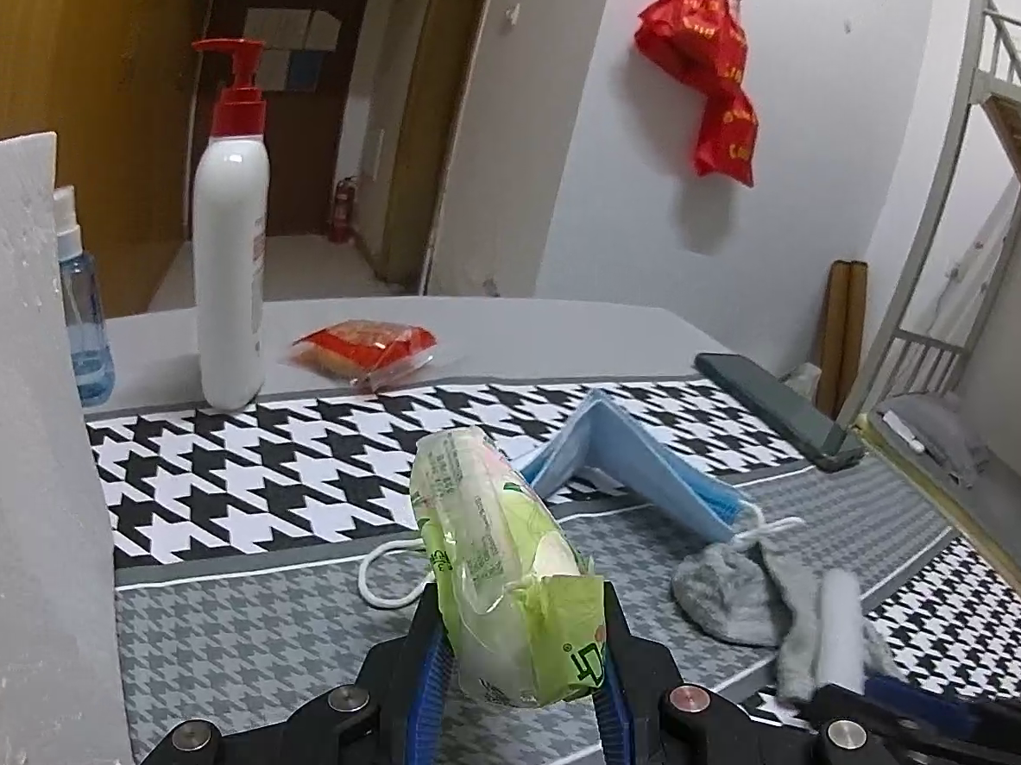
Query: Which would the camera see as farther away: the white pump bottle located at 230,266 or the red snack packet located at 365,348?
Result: I'd go with the red snack packet.
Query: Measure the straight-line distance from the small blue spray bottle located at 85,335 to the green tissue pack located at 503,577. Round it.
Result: 0.29 m or so.
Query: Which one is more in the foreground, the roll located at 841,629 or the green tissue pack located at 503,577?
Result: That's the green tissue pack.
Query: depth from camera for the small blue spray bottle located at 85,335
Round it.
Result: Around 0.23 m.
